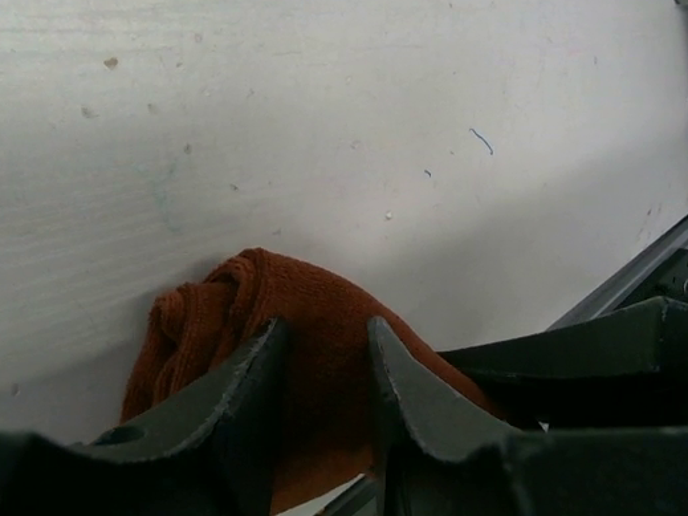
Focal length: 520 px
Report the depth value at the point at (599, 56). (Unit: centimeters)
33.1 cm

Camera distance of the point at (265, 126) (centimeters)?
17.7 cm

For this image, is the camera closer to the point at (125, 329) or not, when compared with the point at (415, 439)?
no

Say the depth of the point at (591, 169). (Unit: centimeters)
34.6 cm

